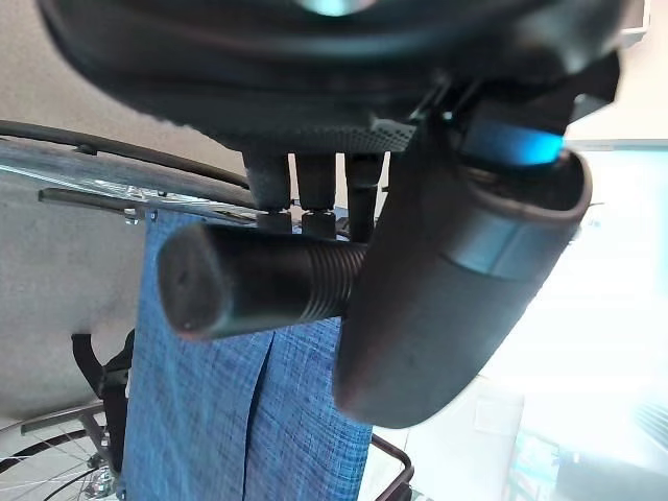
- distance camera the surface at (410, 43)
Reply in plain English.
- Looks like 41mm.
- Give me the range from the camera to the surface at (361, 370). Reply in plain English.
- 62mm.
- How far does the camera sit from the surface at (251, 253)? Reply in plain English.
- It's about 74mm away.
